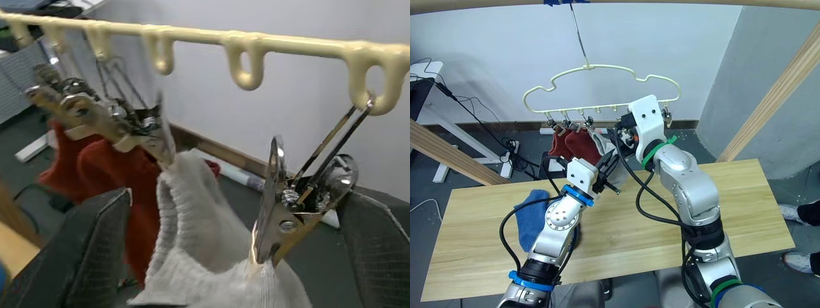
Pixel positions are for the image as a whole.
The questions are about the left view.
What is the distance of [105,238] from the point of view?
83 mm

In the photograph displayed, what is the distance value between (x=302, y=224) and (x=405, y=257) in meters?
0.04

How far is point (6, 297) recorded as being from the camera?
0.06 m

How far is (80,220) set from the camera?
0.260 ft

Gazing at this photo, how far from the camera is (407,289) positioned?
68 millimetres

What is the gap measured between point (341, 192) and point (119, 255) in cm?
6.1

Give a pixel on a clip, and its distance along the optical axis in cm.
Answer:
[297, 201], 10.3 cm

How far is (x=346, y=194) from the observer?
9.6cm

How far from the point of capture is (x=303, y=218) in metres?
0.10

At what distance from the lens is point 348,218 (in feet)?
0.32

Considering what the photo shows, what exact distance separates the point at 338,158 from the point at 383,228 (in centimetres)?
2.5

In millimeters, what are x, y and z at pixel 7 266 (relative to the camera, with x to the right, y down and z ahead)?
(-208, 119, 376)

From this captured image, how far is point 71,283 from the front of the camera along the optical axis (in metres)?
0.06

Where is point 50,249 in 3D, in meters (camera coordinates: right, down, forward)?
(-0.030, 0.019, 0.071)

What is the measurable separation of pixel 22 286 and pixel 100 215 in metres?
0.02
